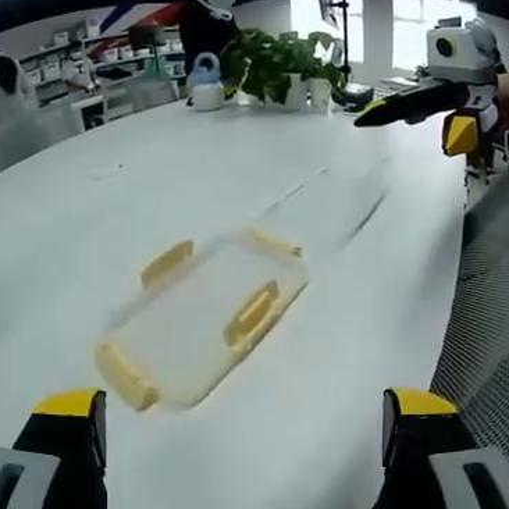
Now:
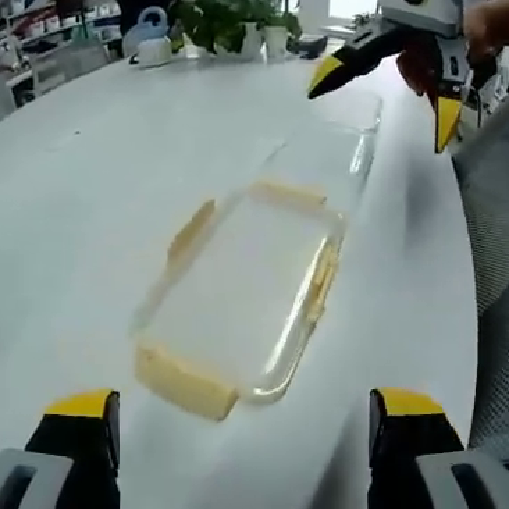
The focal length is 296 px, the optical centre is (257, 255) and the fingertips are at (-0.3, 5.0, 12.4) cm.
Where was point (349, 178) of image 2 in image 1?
[337, 235]
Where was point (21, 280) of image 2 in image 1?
[39, 280]
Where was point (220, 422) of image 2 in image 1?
[141, 412]
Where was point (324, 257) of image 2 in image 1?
[259, 300]
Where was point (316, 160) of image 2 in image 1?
[313, 215]
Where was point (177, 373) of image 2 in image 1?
[120, 365]
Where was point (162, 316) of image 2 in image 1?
[127, 328]
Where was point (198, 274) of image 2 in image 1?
[163, 304]
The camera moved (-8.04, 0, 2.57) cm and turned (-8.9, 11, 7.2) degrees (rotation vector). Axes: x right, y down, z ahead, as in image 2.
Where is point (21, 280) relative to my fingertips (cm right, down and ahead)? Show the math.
In image 1: (39, 280)
Lens distortion: large, but it has little effect on this depth
Corrected for the turn = (39, 280) rotated by (8.9, -11, -7.2) degrees = (-58, 270)
Shift in x = -58 - 21 = -79 px
Pixels from centre = -58 - 257 = -315 px
Depth = (focal length × move right - pixels from centre × move ahead) / shift = (296 × (-8.04) - (-315) × 2.57) / (-79) = (-2379.84 - (-809.55)) / (-79) = -1570.29 / (-79) = 19.9 cm
Right of the camera ≈ -20.8 cm
Down from the camera ≈ 2.2 cm
From the fingertips = (right, down, depth) - fingertips = (-20.8, 2.2, 19.9) - (-0.3, 5.0, 12.4) = (-20.5, -2.8, 7.5) cm
Between the fingers? no
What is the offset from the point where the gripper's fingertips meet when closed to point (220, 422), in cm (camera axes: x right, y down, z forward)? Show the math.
In image 1: (141, 412)
Lens distortion: too large to triangulate
Estimated depth ≈ 14.4 cm
Right of the camera ≈ -2.0 cm
Down from the camera ≈ 9.2 cm
From the fingertips = (right, down, depth) - fingertips = (-2.0, 9.2, 14.4) - (-0.3, 5.0, 12.4) = (-1.7, 4.2, 2.0) cm
Between the fingers? no
